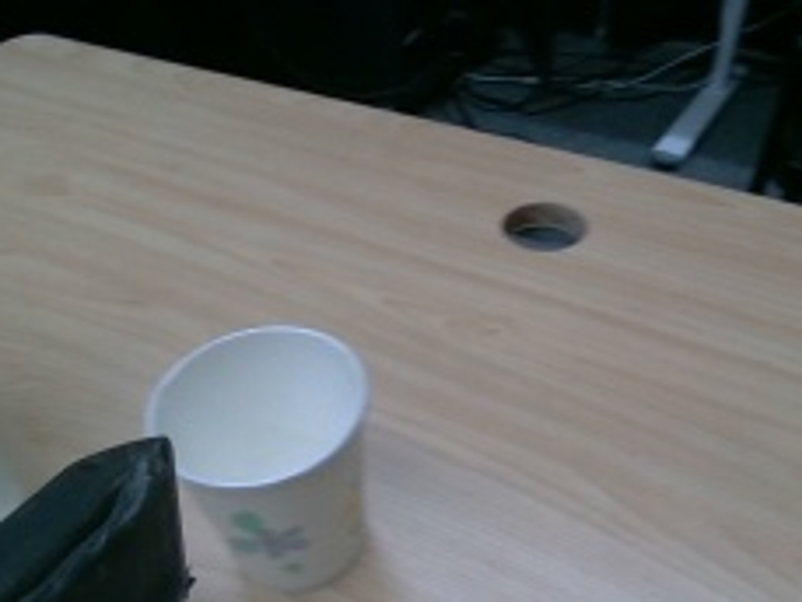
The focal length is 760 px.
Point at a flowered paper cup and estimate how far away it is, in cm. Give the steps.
Pixel: (257, 404)
Endpoints: (215, 341), (360, 551)
Size in the image = sqrt((360 - 215)^2 + (551 - 341)^2) = 255 px
Actual size: about 9.4 cm
Distance = focal length * actual size / size in the image = 760 * 9.4 / 255 = 28.0 cm
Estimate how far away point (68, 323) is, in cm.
40.7
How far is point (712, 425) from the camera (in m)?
0.339
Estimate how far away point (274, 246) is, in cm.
44.6
